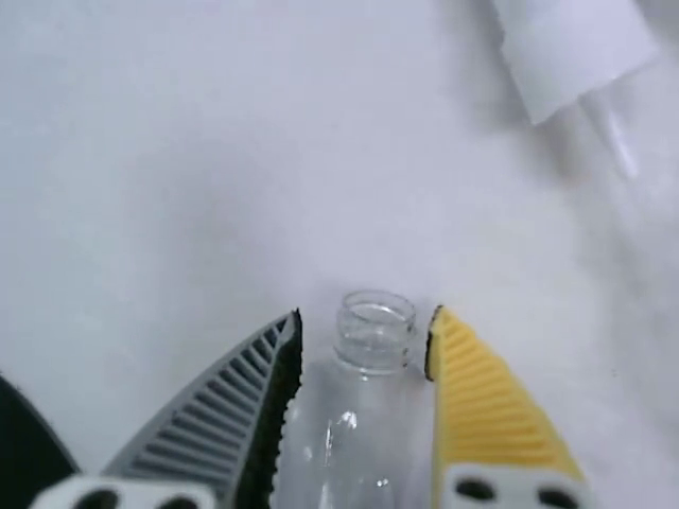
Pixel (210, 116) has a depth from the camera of 14.3 centimeters.
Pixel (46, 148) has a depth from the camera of 17.2 centimeters.
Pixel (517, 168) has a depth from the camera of 11.5 centimeters.
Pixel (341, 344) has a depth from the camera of 14.5 centimeters.
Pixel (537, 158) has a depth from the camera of 11.2 centimeters.
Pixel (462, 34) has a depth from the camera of 11.2 centimeters.
